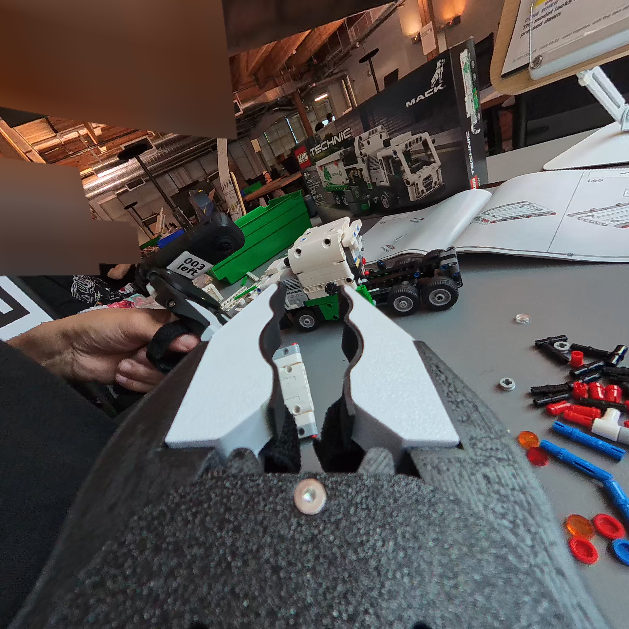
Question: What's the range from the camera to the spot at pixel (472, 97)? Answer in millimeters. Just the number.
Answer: 365

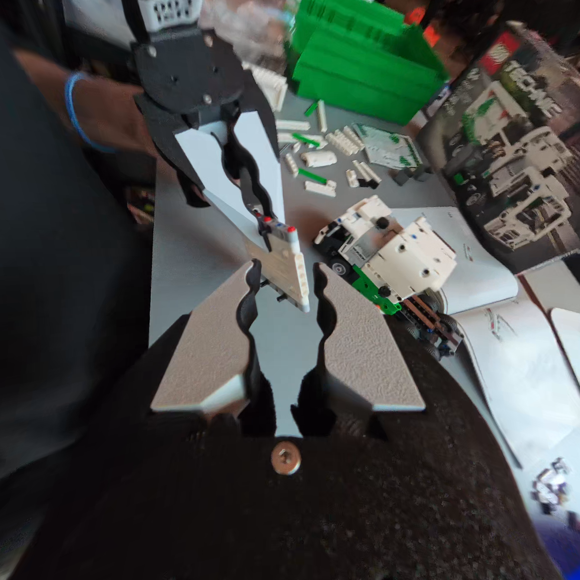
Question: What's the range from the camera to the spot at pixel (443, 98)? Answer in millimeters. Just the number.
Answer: 672

